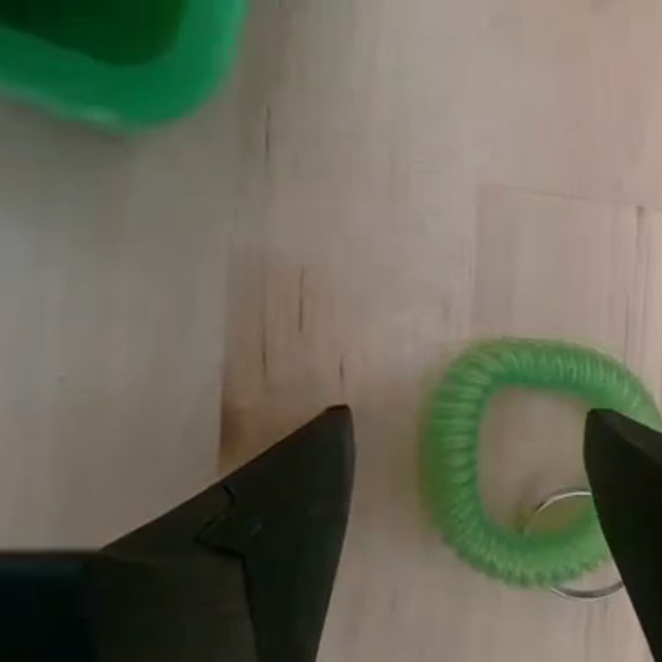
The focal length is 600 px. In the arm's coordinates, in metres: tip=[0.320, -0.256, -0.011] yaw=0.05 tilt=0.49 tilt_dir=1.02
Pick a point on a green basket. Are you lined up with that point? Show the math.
Green basket: pixel (122, 63)
Going straight down, the gripper lands at: (473, 440)
Gap right in the image ≈ -0.058 m
Gap up in the image ≈ 0.059 m
Image right, in the arm's axes = (cos(yaw), sin(yaw)) = (cos(0.05), sin(0.05)) = (0.999, 0.050)
Image up, in the arm's axes = (-sin(yaw), cos(yaw)) = (-0.050, 0.999)
Move = gap right × image right + gap up × image up = -0.058 × (0.999, 0.050) + 0.059 × (-0.050, 0.999) = (-0.061, 0.056) m
Goal = tip + move = (0.320, -0.256) + (-0.061, 0.056) = (0.259, -0.200) m
Length of the move = √((-0.061)² + 0.056²) = 0.083 m
Lined up (within 0.02 m)? 0.083 ≥ 0.02, so no
